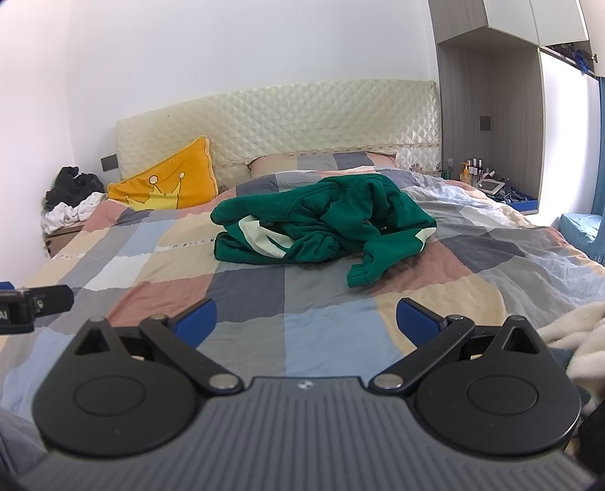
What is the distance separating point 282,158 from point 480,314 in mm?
1095

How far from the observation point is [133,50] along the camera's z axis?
112.2 cm

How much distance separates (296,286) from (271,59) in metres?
1.222

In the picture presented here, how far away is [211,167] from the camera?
4.106 ft

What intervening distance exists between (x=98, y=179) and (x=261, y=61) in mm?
1241

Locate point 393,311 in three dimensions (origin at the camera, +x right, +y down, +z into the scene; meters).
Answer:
(0.138, 0.130, 0.436)

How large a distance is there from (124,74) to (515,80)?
85.69 inches

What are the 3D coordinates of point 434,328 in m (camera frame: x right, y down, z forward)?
(0.045, 0.034, 0.091)

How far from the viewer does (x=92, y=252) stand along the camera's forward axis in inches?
30.57

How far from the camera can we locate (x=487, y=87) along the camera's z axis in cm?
125.2

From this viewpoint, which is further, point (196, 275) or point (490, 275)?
point (196, 275)

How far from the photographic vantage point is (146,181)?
47.03 inches

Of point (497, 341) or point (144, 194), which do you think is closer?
point (497, 341)

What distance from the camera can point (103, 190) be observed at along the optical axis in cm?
137.6

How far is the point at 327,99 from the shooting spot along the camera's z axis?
1.263 metres

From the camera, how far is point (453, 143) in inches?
54.24

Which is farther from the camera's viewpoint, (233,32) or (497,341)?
(233,32)
